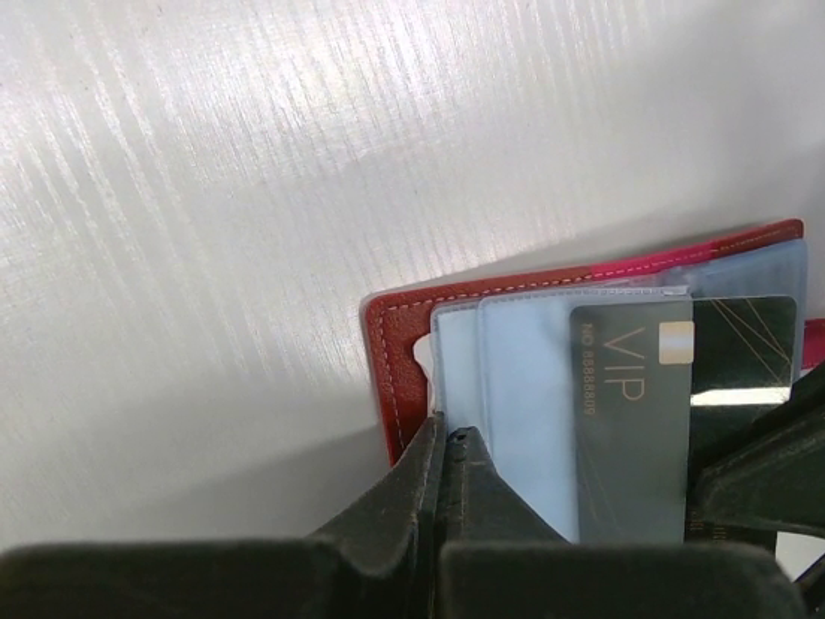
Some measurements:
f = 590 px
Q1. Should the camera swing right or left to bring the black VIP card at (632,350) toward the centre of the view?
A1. Right

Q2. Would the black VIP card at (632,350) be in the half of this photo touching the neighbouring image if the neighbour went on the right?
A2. Yes

